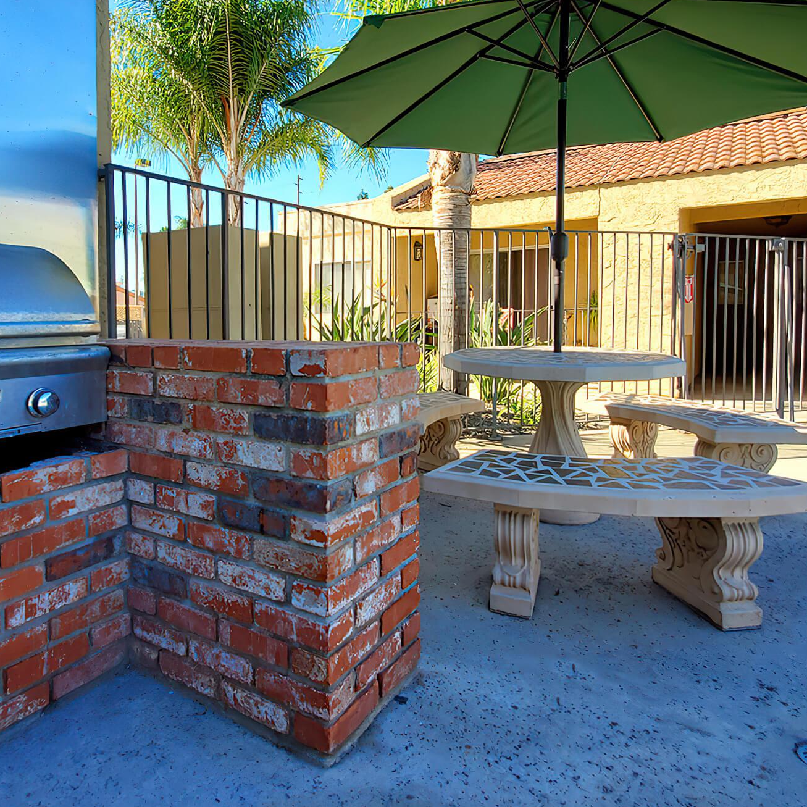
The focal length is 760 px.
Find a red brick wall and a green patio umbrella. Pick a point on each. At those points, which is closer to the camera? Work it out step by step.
Red brick wall: pixel (273, 525), depth ≈ 153.1 cm
Green patio umbrella: pixel (611, 63), depth ≈ 315.9 cm
Comparison: 153.1 < 315.9
Closer to the camera: red brick wall
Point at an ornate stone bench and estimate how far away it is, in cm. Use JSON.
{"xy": [635, 488], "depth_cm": 204.8}
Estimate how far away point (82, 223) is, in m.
2.161
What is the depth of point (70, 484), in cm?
168.9
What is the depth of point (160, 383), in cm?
172.5
